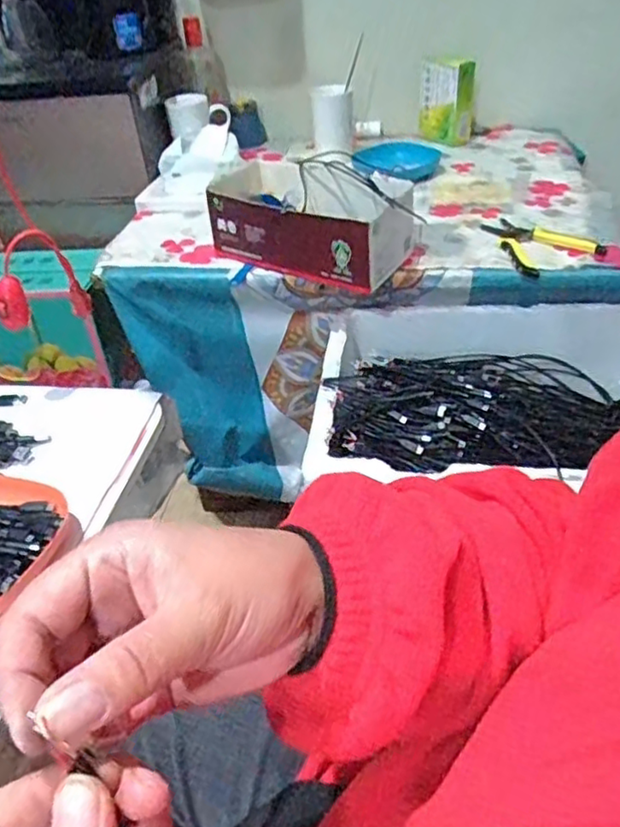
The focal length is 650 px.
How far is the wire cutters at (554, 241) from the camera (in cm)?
86.3
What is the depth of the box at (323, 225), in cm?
86.4
